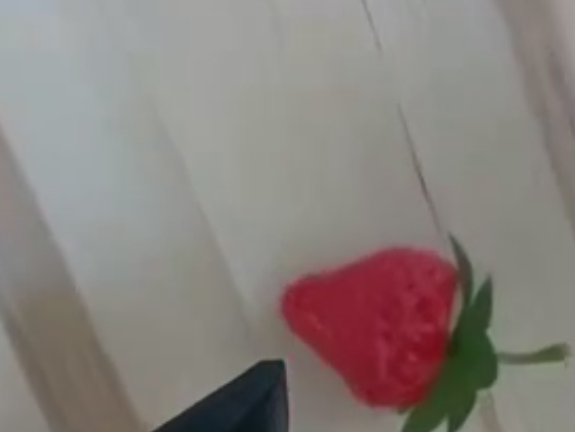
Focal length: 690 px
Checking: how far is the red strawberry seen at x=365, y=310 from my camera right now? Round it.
14 centimeters.

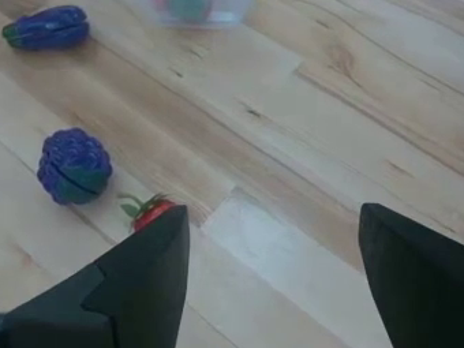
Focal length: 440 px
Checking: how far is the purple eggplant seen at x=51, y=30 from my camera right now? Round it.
38 centimeters.

